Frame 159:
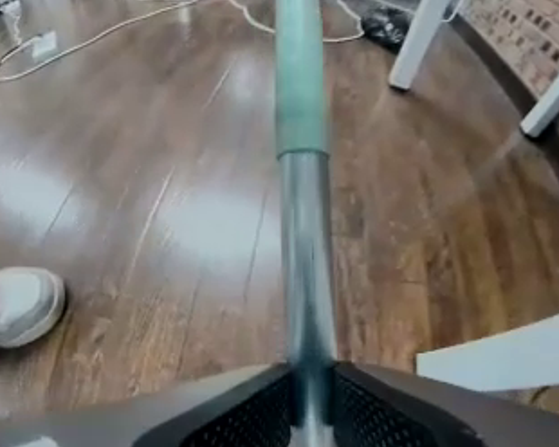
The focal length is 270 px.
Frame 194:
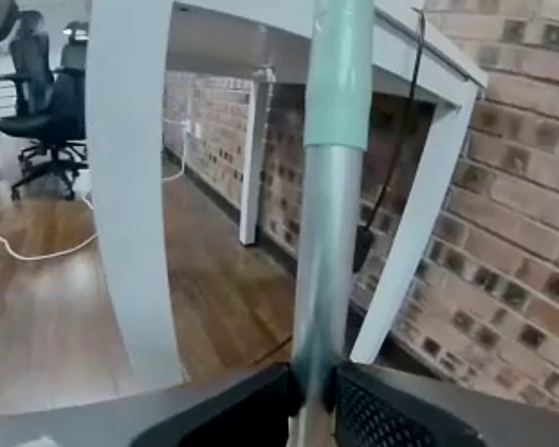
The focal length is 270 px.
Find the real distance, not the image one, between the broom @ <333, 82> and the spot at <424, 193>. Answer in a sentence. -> The spot at <424, 193> lies at a distance from the broom @ <333, 82> of about 46.9 cm.
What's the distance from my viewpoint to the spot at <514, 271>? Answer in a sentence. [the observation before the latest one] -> The distance between the camera and the spot at <514, 271> comes out to 40.4 cm.
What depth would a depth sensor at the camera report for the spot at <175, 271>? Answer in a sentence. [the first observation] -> The spot at <175, 271> lies at roughly 36.1 cm from the camera.
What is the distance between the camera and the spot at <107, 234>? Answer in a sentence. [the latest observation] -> Judging by eye, the spot at <107, 234> is 19.2 cm from the camera.
